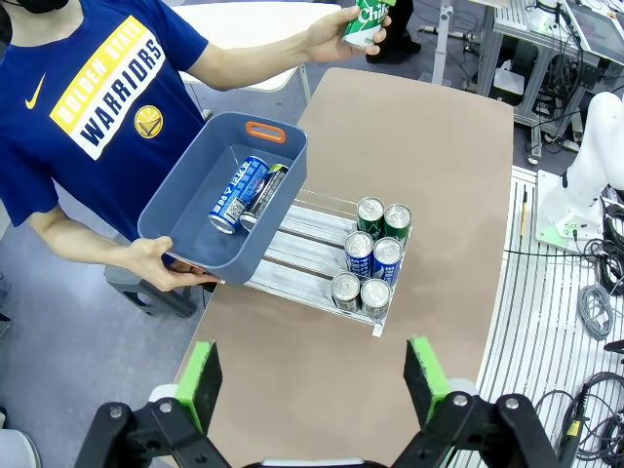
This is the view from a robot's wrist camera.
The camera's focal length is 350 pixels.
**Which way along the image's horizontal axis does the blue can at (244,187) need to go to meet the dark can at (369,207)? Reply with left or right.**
Right

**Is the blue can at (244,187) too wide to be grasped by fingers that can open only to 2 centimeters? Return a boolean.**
True

